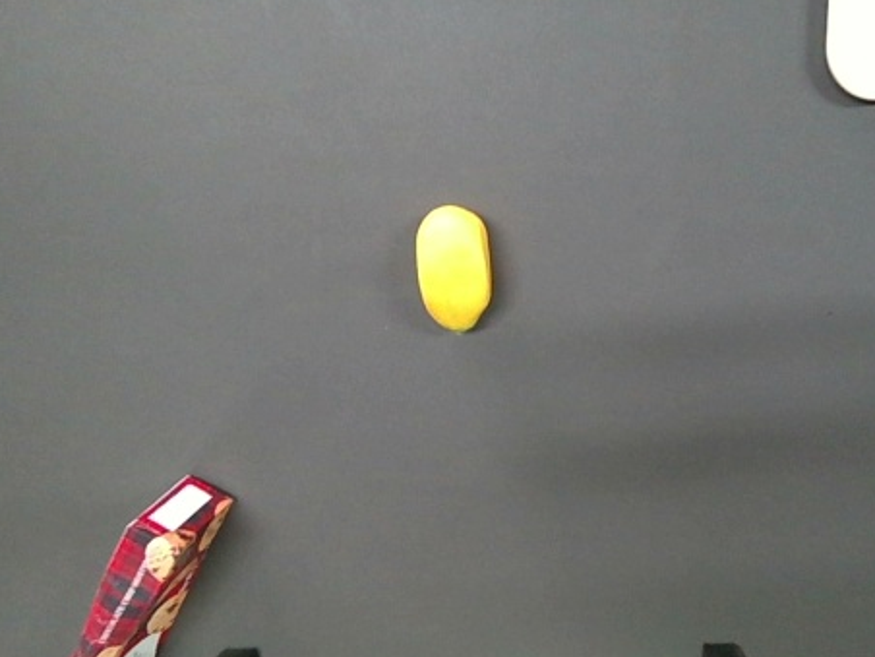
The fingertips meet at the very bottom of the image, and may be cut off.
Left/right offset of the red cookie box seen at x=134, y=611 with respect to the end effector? 0.248m to the left.
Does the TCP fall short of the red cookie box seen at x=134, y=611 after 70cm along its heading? No.
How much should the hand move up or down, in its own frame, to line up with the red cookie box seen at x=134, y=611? 0.135m down.
